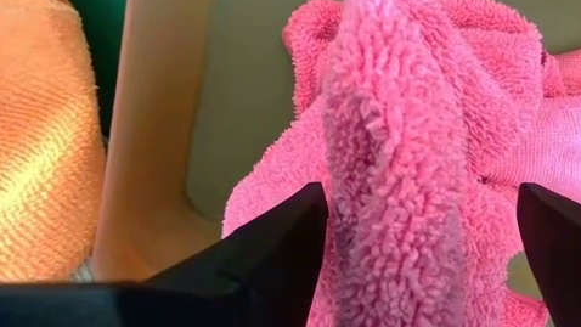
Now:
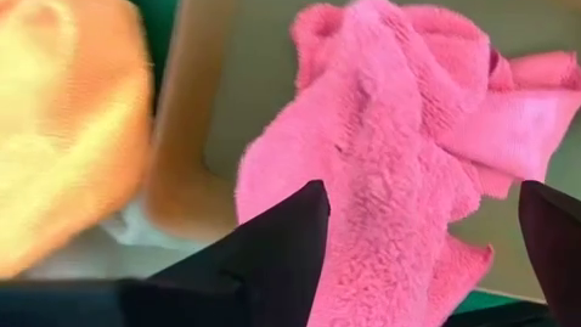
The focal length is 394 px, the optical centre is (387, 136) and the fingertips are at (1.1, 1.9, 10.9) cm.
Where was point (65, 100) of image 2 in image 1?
out of view
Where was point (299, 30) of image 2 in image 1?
[293, 34]
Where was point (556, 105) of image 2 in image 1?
out of view
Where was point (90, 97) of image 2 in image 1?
[13, 134]
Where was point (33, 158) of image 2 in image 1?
out of view
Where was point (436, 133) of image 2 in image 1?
[484, 163]
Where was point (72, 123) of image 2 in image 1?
out of view
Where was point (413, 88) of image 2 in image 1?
[450, 102]
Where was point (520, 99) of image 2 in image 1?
[577, 106]
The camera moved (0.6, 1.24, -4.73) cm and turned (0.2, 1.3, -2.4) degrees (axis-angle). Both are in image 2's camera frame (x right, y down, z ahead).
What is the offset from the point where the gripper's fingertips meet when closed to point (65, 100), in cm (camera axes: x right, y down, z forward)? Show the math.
In image 1: out of view, so can't triangulate
Estimated depth ≈ 16.3 cm
Right of the camera ≈ -13.5 cm
Down from the camera ≈ -1.5 cm
From the fingertips = (right, down, depth) - fingertips = (-13.5, -1.5, 16.3) - (1.1, 1.9, 10.9) = (-14.6, -3.4, 5.4) cm
If I closed now, would that point be between the fingertips? no
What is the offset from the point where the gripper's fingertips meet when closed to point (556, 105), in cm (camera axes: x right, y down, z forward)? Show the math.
In image 1: out of view, so can't triangulate
Estimated depth ≈ 24.3 cm
Right of the camera = (x - centre x) * depth / focal length = (556 - 387) * 24.3 / 394 = 10.4 cm
Down from the camera = (y - centre y) * depth / focal length = (105 - 136) * 24.3 / 394 = -1.9 cm
From the fingertips = (right, down, depth) - fingertips = (10.4, -1.9, 24.3) - (1.1, 1.9, 10.9) = (9.3, -3.8, 13.4) cm
If I closed now, would that point be between the fingertips? no
